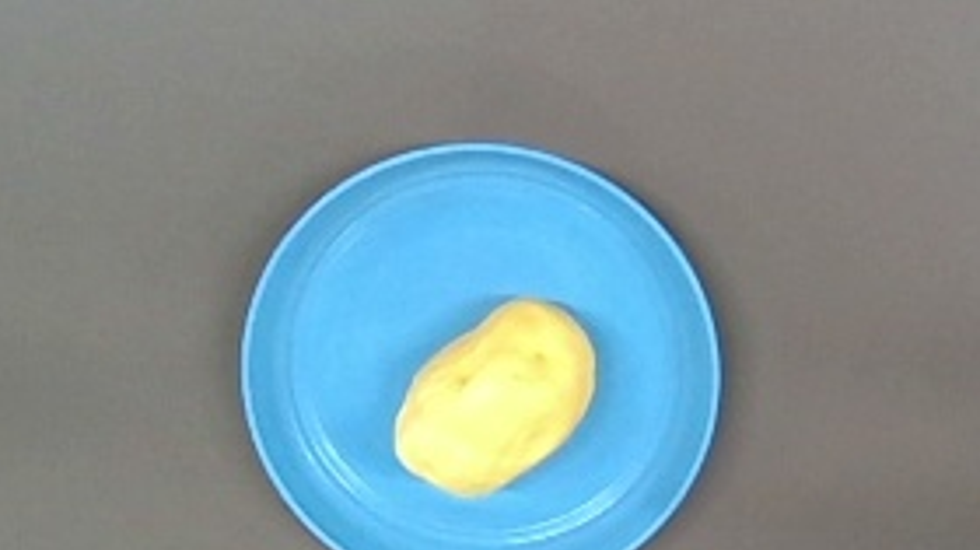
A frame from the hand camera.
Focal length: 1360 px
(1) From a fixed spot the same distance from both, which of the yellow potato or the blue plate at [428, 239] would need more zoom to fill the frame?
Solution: The yellow potato
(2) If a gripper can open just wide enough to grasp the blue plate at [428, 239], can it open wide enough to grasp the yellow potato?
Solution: Yes
